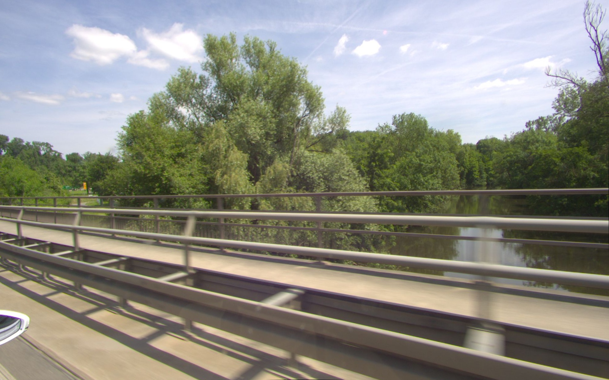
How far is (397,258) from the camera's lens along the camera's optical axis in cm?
2396

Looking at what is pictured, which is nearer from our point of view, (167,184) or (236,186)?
(236,186)

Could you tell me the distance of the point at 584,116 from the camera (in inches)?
1587

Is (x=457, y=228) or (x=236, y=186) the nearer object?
(x=457, y=228)

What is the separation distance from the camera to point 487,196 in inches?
156

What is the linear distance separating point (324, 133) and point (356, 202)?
23.5 feet

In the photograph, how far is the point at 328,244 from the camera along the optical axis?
208 inches

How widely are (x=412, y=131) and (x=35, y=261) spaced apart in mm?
60534

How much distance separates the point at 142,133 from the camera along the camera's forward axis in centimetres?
1644

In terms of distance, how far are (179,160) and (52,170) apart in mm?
62375

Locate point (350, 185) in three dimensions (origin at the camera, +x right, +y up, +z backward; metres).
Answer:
(3.14, 0.71, -21.20)

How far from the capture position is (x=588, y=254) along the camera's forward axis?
163 ft

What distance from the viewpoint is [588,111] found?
130 ft

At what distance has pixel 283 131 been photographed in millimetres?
21922

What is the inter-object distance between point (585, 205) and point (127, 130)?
213 ft

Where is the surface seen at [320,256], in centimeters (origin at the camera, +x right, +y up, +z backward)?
(115, -435, -2337)

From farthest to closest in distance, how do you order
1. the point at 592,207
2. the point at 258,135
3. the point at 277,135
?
1. the point at 592,207
2. the point at 277,135
3. the point at 258,135

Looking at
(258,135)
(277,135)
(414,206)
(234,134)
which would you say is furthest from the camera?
(414,206)

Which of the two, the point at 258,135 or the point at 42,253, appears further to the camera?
the point at 258,135

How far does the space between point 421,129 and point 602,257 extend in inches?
1334

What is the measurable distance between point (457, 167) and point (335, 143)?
5091cm

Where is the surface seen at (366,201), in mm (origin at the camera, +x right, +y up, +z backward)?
(4187, -345, -21049)

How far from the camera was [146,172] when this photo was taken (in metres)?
16.3
